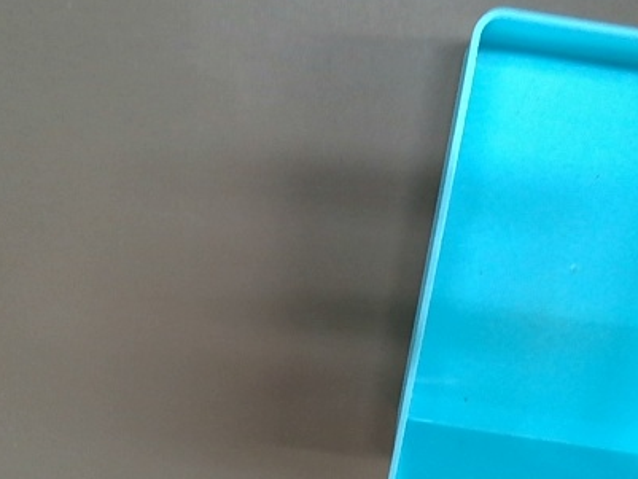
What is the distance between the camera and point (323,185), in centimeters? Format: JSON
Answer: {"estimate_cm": 46.4}
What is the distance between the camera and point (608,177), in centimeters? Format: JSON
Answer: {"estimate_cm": 44.3}
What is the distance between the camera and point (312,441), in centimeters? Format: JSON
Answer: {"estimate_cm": 51.9}
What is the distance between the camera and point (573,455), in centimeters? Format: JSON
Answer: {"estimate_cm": 48.2}
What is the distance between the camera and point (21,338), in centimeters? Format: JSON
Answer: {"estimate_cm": 51.9}
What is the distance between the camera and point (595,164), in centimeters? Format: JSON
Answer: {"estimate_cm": 44.2}
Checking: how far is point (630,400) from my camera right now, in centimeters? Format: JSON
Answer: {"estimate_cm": 48.3}
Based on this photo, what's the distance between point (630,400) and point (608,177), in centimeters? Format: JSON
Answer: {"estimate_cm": 18.6}
